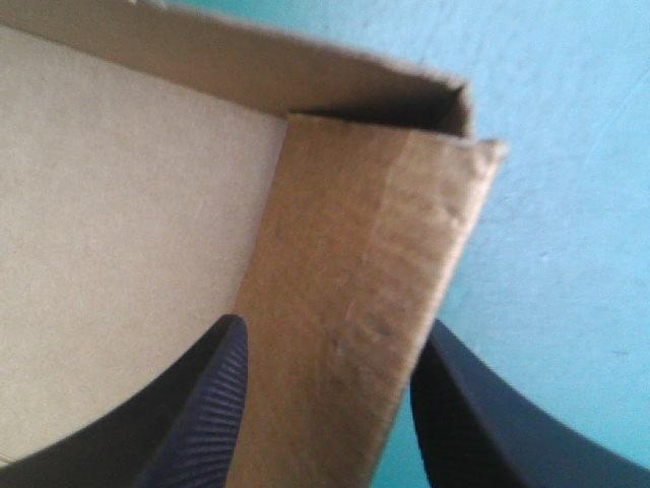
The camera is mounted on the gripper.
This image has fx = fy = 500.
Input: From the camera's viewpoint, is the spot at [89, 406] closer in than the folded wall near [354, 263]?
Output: No
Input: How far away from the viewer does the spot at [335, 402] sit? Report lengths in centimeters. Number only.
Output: 10.6
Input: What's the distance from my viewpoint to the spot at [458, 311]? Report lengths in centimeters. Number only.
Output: 20.2
